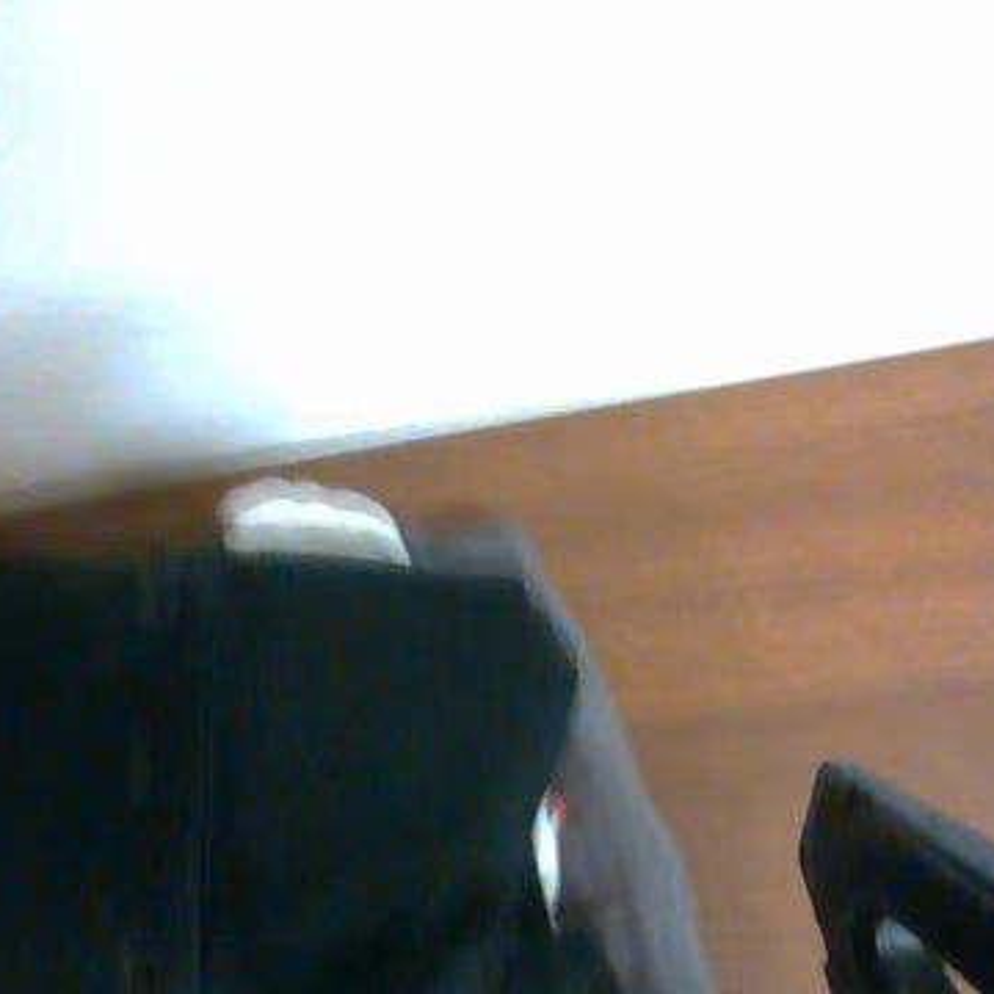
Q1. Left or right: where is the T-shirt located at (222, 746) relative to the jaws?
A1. Relative to the gripper, the T-shirt located at (222, 746) is on the left.

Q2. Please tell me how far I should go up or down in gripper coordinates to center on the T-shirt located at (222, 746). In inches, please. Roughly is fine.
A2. For the arm to point straight at the T-shirt located at (222, 746), its up/down shift in the gripper's own frame is 4 in down.

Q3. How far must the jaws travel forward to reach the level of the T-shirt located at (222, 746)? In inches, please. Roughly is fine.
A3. The approach-axis offset between the TCP and the T-shirt located at (222, 746) is 5 in.

